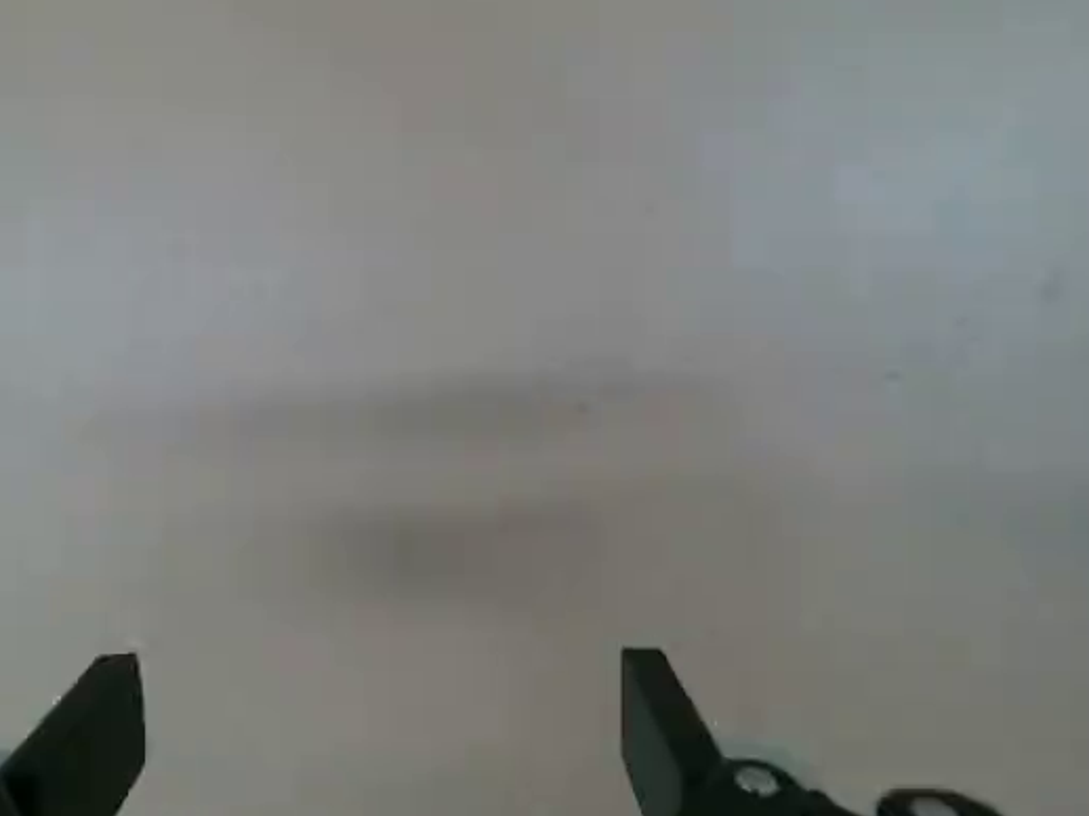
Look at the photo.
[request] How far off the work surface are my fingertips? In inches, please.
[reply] 10.6
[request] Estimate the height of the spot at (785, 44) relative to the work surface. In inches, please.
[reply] 0.0
